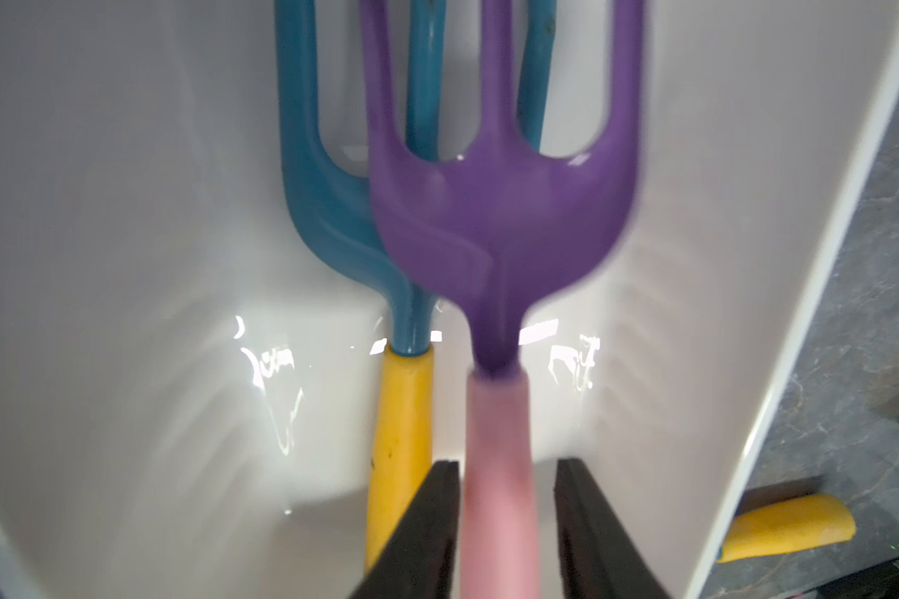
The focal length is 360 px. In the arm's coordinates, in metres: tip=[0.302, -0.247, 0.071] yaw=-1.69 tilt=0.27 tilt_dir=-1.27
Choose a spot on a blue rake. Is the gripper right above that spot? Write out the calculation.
Blue rake: pixel (317, 193)
Spot straight below the gripper: (501, 478)
Gap right in the image: about -0.041 m
Gap up in the image: about 0.068 m
Image right, in the arm's axes = (cos(yaw), sin(yaw)) = (cos(-1.69), sin(-1.69)) = (-0.119, -0.993)
Image up, in the arm's axes = (-sin(yaw), cos(yaw)) = (0.993, -0.119)
Move = gap right * image right + gap up * image up = -0.041 * (-0.119, -0.993) + 0.068 * (0.993, -0.119) = (0.072, 0.033) m
Target = tip + move = (0.302, -0.247) + (0.072, 0.033) = (0.374, -0.214) m
Distance to move = sqrt(0.072^2 + 0.033^2) = 0.079 m
Lined up (within 0.02 m)? 0.079 >= 0.02, so no
